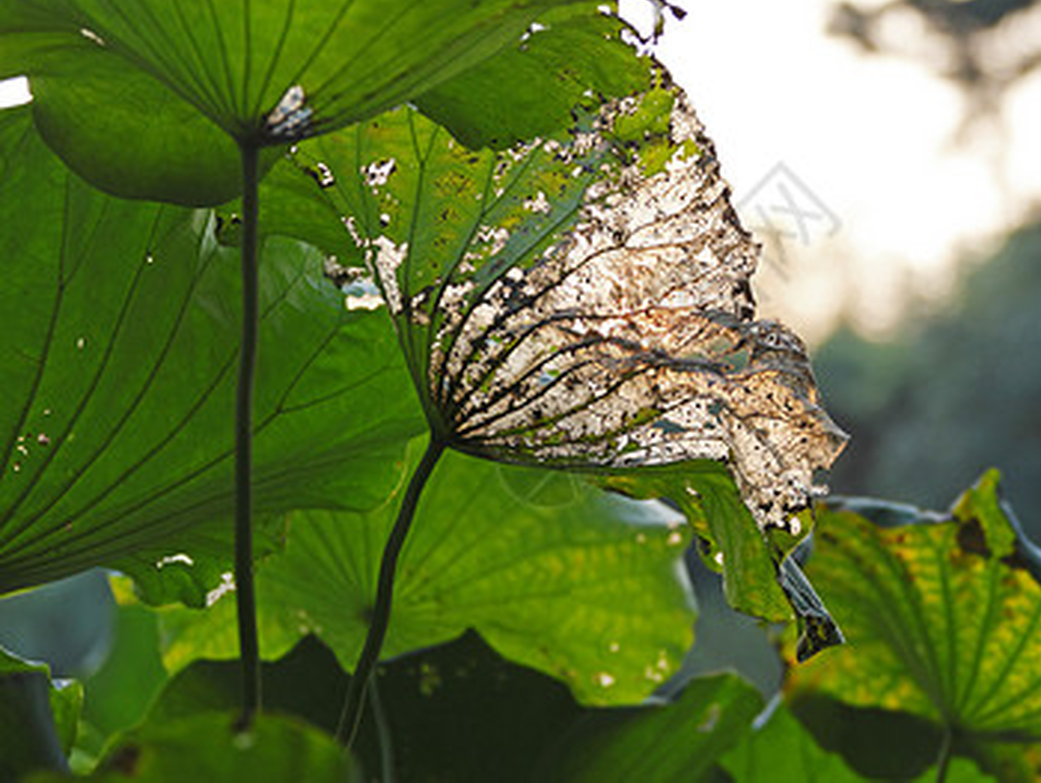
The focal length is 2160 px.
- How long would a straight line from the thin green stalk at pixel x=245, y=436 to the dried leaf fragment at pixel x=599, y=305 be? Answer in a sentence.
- As the crow flies, the thin green stalk at pixel x=245, y=436 to the dried leaf fragment at pixel x=599, y=305 is 0.24 meters.
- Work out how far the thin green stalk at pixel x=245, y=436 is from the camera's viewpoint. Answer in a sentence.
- From the lens, the thin green stalk at pixel x=245, y=436 is about 1.13 meters away.
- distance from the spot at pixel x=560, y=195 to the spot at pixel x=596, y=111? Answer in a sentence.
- Between the spot at pixel x=560, y=195 and the spot at pixel x=596, y=111, the distance is 0.06 meters.
